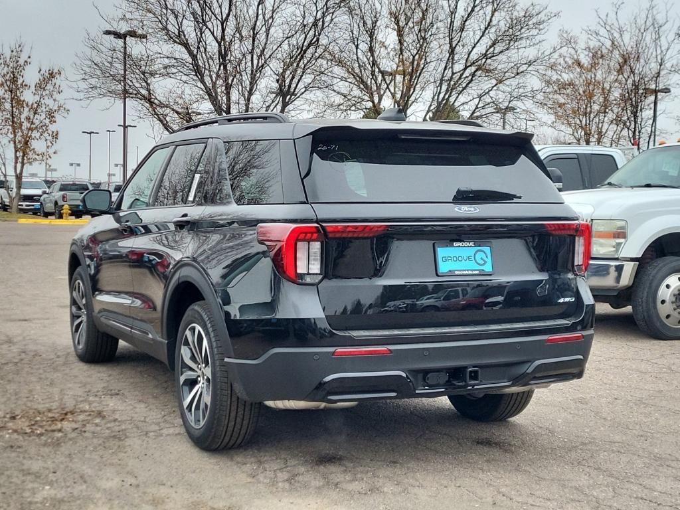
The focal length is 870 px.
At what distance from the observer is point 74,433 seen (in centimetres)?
485

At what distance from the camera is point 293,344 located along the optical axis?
389 cm

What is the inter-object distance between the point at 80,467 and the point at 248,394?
3.13ft

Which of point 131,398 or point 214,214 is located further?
point 131,398

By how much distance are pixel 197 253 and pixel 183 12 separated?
24.7 meters

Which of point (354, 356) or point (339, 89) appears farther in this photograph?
point (339, 89)

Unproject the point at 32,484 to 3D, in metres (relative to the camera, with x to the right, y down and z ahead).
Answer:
(-1.42, 1.06, 4.02)

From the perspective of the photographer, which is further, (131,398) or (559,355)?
(131,398)

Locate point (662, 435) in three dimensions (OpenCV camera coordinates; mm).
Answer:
(1857, 1038, 5023)

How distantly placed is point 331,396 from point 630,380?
3.44 m

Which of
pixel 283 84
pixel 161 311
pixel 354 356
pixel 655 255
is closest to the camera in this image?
pixel 354 356

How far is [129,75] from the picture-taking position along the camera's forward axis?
1102 inches

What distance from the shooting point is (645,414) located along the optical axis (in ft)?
18.1

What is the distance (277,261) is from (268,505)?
107cm

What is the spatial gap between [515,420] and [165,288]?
7.38ft

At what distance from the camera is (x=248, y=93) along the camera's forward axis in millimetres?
28547

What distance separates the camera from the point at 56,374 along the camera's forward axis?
21.0ft

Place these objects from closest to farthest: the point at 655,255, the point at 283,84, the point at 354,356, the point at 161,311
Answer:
the point at 354,356
the point at 161,311
the point at 655,255
the point at 283,84

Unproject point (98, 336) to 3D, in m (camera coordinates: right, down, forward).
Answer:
(-1.85, 0.62, 6.69)

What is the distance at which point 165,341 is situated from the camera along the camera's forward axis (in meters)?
5.02

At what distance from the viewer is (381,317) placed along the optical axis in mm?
3955

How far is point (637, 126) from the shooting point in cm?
3397

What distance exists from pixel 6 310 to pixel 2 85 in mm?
34147
